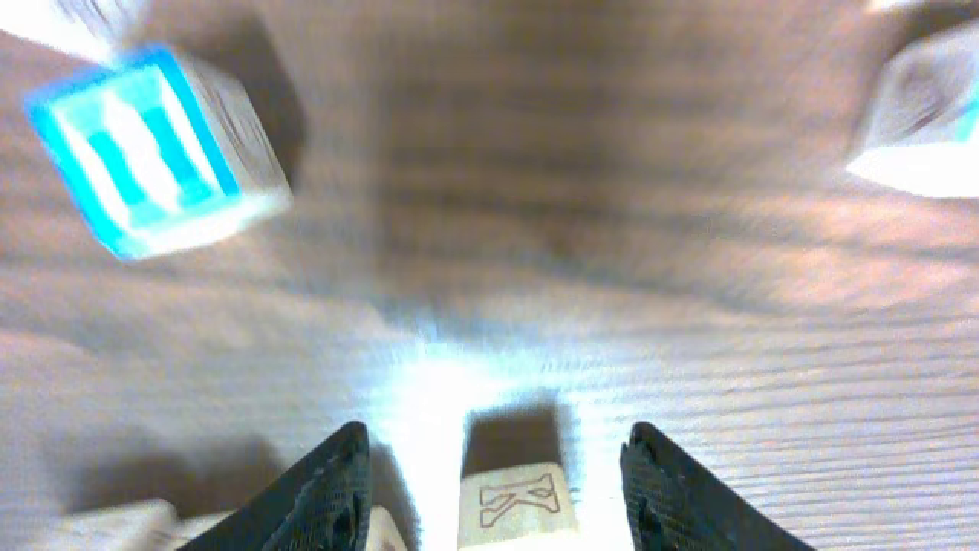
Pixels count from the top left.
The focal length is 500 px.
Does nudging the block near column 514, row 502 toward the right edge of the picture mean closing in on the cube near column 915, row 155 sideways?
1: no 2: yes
2
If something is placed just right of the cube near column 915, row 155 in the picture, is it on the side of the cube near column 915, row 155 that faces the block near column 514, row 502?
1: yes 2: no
2
